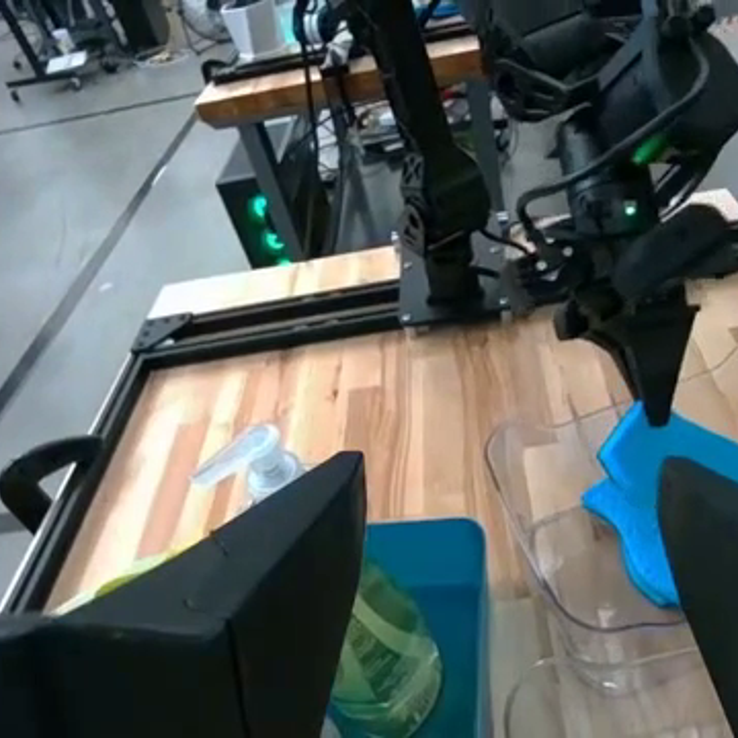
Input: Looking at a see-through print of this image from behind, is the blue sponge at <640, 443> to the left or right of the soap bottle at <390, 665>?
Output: left
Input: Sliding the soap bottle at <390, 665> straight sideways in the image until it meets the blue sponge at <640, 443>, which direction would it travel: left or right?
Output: right
